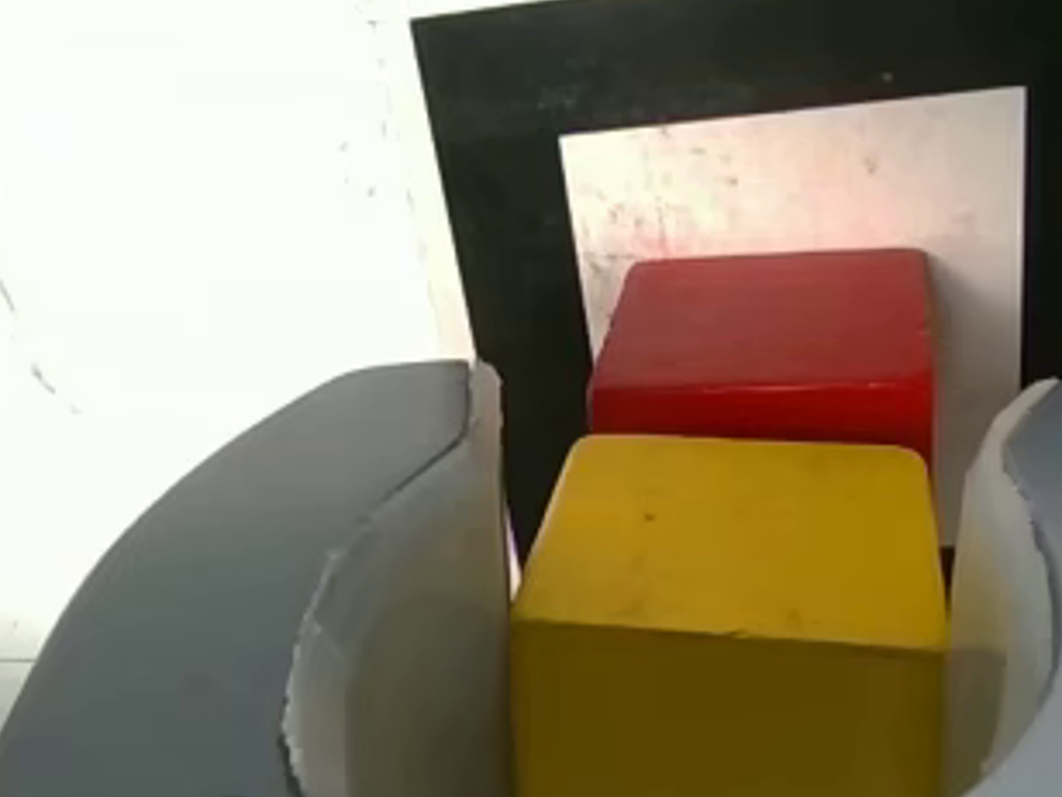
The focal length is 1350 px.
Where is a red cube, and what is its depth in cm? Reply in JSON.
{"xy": [780, 346], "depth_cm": 16.3}
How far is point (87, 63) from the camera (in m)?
0.20
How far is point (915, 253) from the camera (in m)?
0.18
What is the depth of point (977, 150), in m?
0.18
